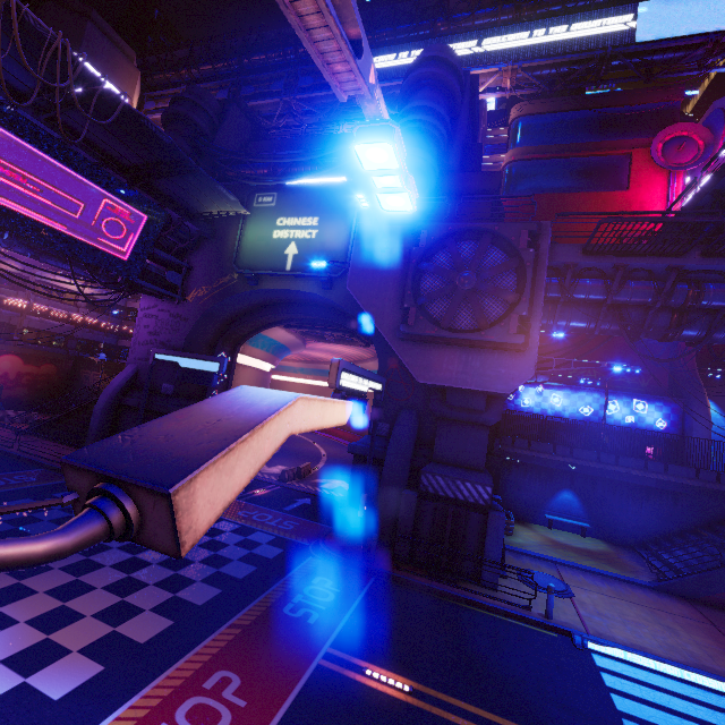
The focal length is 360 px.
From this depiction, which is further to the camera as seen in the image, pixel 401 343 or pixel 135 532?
pixel 401 343

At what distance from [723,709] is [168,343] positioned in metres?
28.3

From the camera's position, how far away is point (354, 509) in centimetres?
1802

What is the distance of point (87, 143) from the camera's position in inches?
631

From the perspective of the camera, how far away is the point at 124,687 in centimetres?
722

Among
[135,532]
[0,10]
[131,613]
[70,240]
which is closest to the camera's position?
[135,532]

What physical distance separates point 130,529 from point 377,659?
1086cm

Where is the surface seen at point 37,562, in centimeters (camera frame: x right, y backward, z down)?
(-70, -78, 43)

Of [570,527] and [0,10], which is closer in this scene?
[0,10]

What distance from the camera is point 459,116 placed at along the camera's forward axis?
19.8 meters

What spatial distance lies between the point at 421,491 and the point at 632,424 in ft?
72.6

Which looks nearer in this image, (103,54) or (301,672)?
(301,672)

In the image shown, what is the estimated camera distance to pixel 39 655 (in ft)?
25.1

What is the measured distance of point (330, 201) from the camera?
20875mm

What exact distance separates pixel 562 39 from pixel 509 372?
38.4 metres

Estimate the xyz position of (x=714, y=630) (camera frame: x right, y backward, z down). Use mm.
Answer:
(12720, -13109, 9689)

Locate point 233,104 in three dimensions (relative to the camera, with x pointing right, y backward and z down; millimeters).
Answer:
(-9460, -26672, -18962)

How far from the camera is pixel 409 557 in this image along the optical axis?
1385cm

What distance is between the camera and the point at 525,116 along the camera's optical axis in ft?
116

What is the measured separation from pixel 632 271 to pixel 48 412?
46.9 m

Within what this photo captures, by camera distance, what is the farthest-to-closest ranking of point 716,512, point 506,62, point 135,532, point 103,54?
point 103,54 > point 506,62 > point 716,512 > point 135,532

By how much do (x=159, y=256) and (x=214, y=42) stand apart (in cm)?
4005

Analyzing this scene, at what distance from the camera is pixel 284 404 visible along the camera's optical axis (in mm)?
1434
